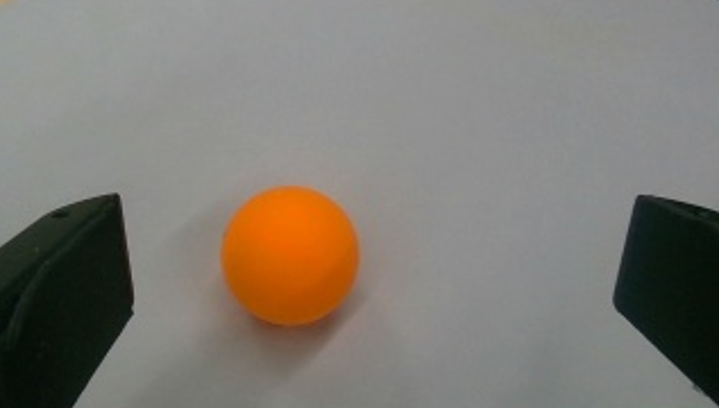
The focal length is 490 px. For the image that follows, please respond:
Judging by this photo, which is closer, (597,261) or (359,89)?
(597,261)

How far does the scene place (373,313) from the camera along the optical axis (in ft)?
0.533

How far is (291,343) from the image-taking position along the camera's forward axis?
0.497 feet

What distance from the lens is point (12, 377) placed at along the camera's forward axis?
0.058 m

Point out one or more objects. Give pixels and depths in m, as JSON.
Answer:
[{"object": "orange ball", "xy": [291, 257], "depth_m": 0.132}]

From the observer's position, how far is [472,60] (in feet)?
0.785

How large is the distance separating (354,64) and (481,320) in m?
0.122

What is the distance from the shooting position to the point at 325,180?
0.611 ft

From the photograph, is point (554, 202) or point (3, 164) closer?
point (3, 164)

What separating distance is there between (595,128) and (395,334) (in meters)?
0.142

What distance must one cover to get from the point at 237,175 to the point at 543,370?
0.124 m

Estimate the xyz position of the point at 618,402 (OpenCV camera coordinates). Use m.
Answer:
(0.084, 0.065, 0.166)

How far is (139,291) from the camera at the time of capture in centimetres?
14.9

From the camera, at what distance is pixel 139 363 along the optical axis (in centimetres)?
13.8

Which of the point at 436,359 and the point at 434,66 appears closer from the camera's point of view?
the point at 436,359

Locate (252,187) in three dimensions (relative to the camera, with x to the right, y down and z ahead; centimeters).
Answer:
(-3.9, -0.6, 17.8)

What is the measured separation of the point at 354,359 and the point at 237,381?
0.037 m

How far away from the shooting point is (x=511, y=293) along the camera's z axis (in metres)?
0.179
